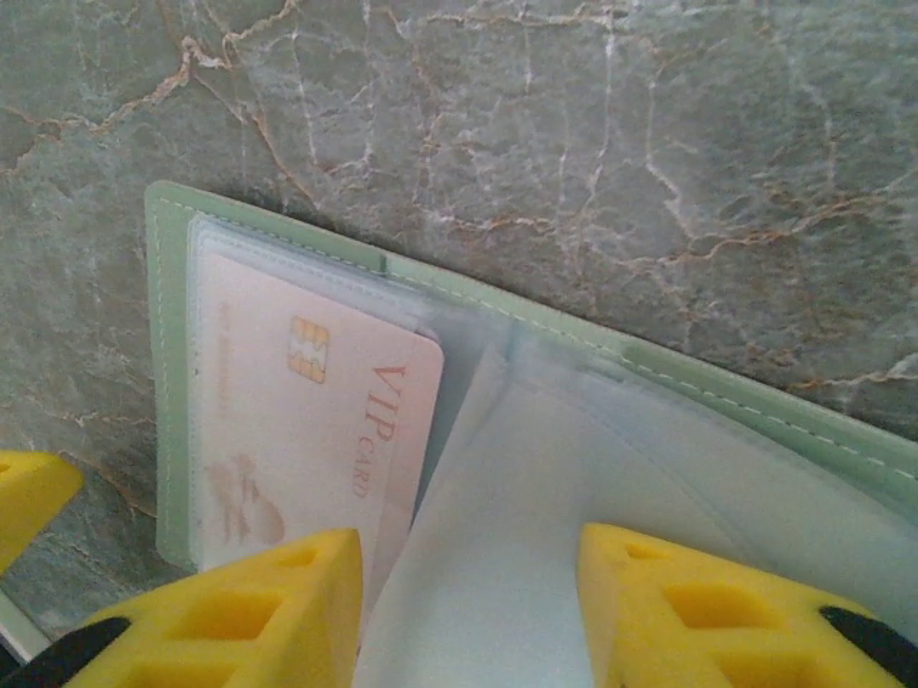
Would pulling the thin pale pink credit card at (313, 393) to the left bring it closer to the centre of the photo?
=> no
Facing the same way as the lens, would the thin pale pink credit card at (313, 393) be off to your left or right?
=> left
